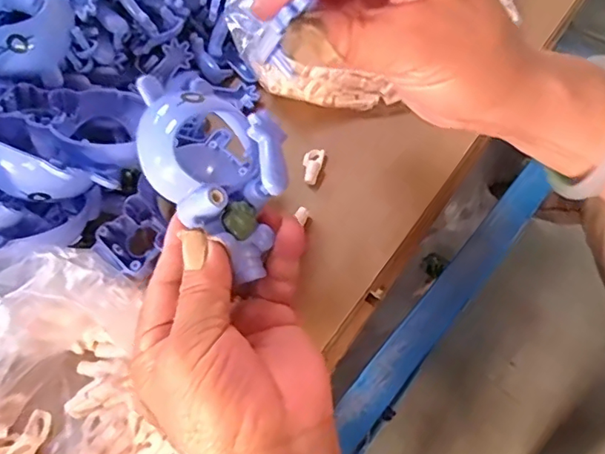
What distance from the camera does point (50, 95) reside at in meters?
0.298

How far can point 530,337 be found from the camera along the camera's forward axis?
70.2 centimetres

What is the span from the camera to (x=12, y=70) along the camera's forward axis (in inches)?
11.76

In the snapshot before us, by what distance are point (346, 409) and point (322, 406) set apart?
8.3 centimetres

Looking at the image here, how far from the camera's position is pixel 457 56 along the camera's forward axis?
0.199 m

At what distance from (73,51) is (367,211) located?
0.197 meters

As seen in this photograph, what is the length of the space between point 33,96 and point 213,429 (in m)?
0.213

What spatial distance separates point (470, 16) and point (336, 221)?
0.474ft

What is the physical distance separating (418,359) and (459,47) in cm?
17.4

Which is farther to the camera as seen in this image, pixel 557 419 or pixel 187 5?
pixel 557 419

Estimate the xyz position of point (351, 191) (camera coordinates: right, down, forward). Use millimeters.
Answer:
(30, -22, 319)

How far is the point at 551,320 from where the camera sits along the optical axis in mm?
701

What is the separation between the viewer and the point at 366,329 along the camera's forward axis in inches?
15.16

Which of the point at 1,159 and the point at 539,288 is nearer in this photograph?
the point at 1,159

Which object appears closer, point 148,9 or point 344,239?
point 344,239

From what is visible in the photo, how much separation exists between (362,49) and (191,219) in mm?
102

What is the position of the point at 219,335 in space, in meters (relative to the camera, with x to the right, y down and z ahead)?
(-0.032, 0.042, 0.204)

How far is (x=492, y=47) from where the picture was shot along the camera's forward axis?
0.669 feet

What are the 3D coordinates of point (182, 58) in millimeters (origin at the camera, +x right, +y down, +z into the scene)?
(-79, -111, 351)

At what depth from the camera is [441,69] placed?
20.2 cm

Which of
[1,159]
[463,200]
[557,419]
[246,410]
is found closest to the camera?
[246,410]

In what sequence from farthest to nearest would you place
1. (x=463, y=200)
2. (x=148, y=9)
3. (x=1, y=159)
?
(x=463, y=200) > (x=148, y=9) > (x=1, y=159)

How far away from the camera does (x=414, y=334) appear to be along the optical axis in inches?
11.78
